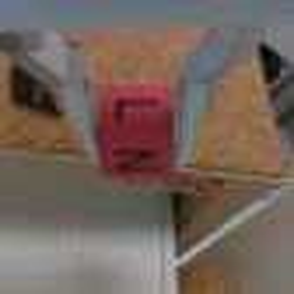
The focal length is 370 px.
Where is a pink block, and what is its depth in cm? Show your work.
Location: (141, 131)
Endpoints: (99, 131), (173, 131)
Apparent span = 173 - 99 = 74 px
Real span ≈ 3.8 cm
Distance = focal length * real span / apparent span = 370 * 3.8 / 74 = 19.0 cm
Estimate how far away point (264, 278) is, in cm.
38.5
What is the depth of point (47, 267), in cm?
30.5
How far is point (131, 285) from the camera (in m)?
0.319
